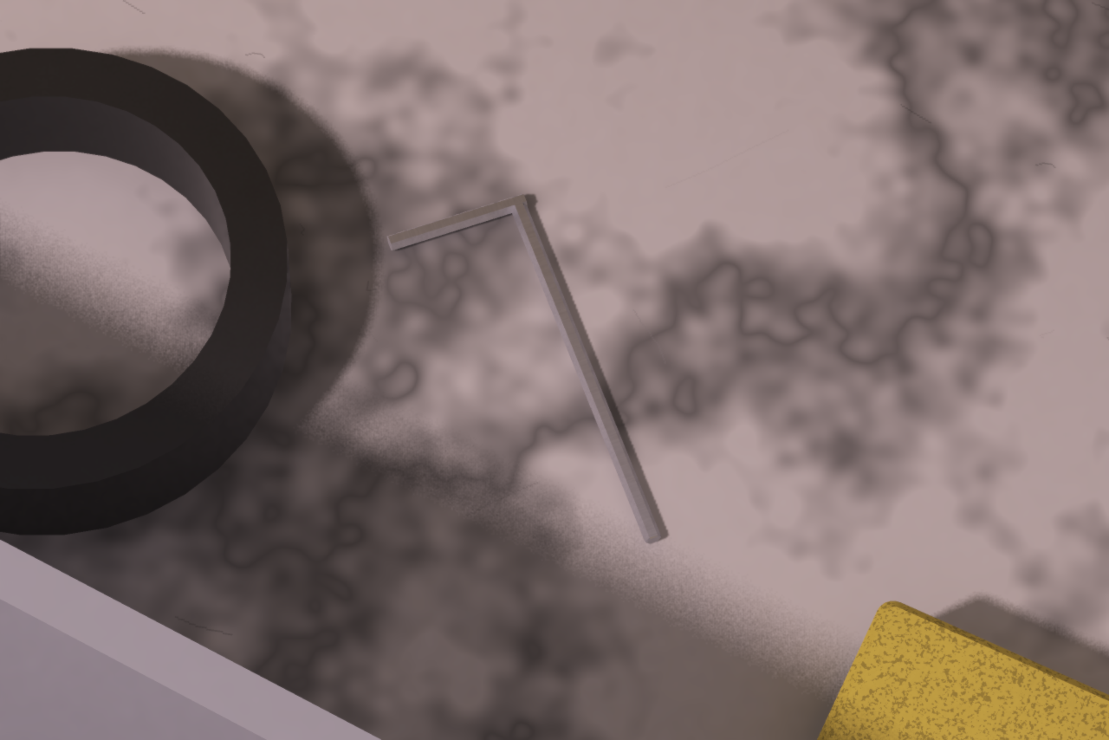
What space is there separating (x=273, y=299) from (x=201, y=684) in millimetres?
151

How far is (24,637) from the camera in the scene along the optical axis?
62.8cm

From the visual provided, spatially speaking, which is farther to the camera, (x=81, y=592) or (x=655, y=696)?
(x=655, y=696)

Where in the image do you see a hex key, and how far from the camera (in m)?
(565, 329), 0.769 m

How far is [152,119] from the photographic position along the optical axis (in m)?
0.76

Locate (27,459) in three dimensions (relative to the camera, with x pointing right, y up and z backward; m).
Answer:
(-0.103, -0.018, -0.731)

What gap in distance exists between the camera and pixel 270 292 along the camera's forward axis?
29.43 inches

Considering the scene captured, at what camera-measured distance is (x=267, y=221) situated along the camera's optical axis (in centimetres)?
75.4

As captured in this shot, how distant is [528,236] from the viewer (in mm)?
778

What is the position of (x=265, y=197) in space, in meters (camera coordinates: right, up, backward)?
(-0.059, 0.035, -0.756)

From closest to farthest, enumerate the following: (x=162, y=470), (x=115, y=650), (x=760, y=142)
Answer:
(x=115, y=650) → (x=162, y=470) → (x=760, y=142)

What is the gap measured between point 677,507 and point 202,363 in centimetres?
10.1

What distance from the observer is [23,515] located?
0.74 meters

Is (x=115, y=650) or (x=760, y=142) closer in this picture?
(x=115, y=650)

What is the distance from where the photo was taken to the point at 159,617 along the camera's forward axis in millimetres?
743

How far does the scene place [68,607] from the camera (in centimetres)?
61.6

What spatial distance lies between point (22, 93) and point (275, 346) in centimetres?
7.6
